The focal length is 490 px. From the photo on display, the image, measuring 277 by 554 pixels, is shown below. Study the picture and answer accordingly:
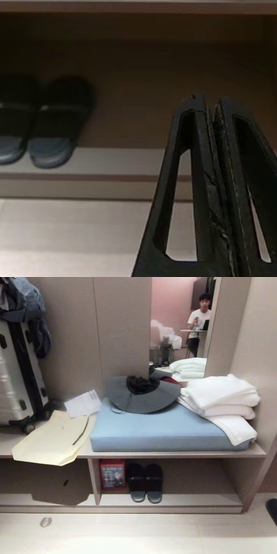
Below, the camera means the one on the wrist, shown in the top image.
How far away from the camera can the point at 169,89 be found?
1.116 m

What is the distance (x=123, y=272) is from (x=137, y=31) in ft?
2.176

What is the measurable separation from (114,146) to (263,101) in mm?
346

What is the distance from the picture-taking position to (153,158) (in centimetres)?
95.8

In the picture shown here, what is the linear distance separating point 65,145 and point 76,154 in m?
0.032

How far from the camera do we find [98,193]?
3.206 feet

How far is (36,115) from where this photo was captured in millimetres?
1038

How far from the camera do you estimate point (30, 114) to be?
3.398 ft

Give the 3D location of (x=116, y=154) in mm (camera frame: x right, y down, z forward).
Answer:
(-41, 32, 979)

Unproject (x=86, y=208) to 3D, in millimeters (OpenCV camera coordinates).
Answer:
(-100, 137, 972)

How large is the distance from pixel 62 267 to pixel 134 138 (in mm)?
290

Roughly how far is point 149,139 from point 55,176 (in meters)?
0.201

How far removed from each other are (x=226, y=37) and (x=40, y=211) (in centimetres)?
64.3

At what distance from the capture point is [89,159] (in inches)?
38.28

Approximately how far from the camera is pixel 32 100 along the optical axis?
106.4 centimetres

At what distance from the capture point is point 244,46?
4.033 ft

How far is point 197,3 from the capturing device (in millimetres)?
703

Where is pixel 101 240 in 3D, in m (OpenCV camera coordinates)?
(-0.067, 0.187, 0.918)
